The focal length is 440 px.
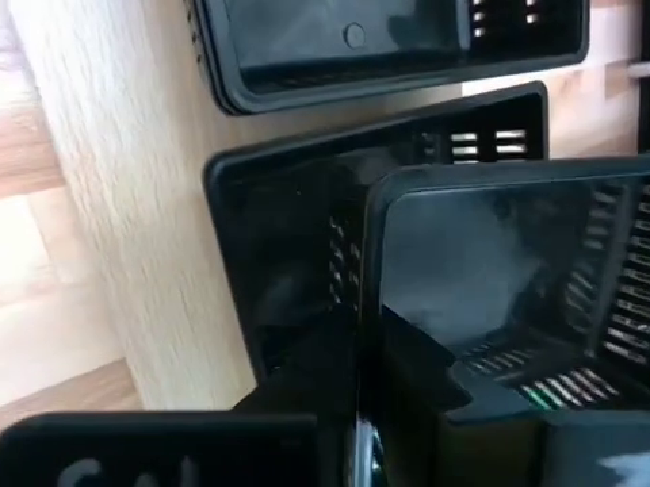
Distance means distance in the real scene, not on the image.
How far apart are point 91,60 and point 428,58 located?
14.3cm

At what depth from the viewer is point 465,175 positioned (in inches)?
3.55

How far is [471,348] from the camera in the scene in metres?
0.172

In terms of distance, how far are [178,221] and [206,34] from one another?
89mm

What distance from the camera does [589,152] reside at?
15.69 inches

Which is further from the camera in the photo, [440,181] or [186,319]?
[186,319]

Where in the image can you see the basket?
(429,359)

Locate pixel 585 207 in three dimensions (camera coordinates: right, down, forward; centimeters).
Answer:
(10.0, -1.4, 16.9)

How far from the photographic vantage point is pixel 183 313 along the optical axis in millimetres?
191

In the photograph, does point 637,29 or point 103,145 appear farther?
point 637,29

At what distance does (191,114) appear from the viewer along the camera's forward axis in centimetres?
17.8

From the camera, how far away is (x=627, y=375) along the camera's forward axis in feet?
0.574

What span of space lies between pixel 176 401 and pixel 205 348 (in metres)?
0.027

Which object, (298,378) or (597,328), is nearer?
(298,378)

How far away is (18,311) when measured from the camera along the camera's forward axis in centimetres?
18.8

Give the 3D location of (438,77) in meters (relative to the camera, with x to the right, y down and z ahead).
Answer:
(0.039, -0.058, 0.153)

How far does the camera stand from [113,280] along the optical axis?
0.572 feet
